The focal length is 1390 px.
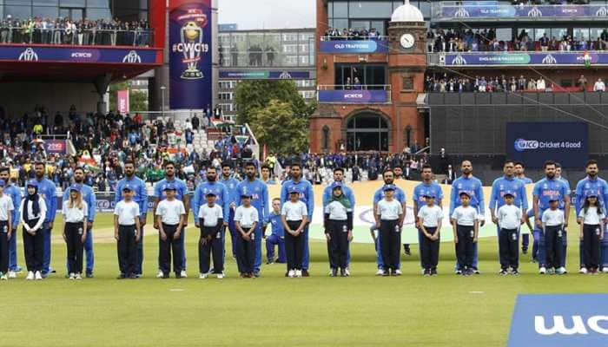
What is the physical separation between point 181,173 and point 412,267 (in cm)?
3201

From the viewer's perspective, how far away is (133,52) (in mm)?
63500

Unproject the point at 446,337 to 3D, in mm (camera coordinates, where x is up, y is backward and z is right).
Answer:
(-1737, -14680, 1508)

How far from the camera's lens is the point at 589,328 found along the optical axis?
49.1 feet

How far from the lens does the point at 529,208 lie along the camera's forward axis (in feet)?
95.0

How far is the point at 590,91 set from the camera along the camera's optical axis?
70938 mm

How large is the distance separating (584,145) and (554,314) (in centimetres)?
5071

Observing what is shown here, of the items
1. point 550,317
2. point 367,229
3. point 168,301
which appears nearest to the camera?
point 550,317

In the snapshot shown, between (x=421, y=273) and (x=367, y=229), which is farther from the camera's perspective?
(x=367, y=229)

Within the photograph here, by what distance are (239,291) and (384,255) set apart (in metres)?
3.57

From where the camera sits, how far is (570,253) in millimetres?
30641

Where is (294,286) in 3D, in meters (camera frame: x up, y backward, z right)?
(-1.70, -20.88, -0.14)

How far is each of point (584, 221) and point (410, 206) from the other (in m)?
7.90

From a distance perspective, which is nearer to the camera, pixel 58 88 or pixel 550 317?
pixel 550 317

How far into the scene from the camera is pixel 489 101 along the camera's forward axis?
68.4 metres

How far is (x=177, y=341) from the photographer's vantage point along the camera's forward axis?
14.7 metres

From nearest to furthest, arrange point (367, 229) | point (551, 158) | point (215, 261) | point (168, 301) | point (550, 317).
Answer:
point (550, 317) → point (168, 301) → point (215, 261) → point (367, 229) → point (551, 158)

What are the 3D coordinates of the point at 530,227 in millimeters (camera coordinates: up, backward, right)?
(-1000, -25609, 4166)

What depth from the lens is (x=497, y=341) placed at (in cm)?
1436

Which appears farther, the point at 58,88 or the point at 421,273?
the point at 58,88

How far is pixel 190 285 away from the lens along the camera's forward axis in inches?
835

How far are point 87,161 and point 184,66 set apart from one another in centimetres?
1827

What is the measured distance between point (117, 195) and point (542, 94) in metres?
47.7
